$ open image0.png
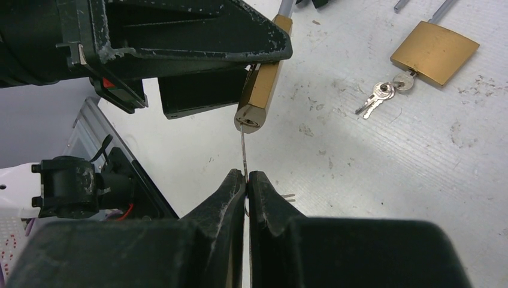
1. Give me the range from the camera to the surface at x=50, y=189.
350 mm, roughly.
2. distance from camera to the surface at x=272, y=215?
The surface at x=272, y=215 sits about 82 mm away.
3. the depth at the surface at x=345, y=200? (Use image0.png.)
I'd estimate 284 mm.
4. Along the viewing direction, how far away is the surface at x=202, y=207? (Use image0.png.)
The depth is 91 mm.
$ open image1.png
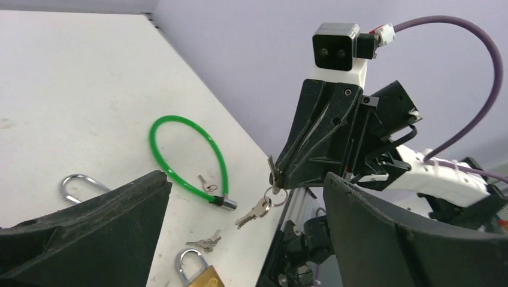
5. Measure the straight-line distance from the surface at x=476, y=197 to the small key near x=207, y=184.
Somewhere around 499 mm.
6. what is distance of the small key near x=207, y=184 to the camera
I'd estimate 584 mm.
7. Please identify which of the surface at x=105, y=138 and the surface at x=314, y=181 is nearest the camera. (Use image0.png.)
Should be the surface at x=314, y=181.
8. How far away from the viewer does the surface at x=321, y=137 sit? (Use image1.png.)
Roughly 229 mm.
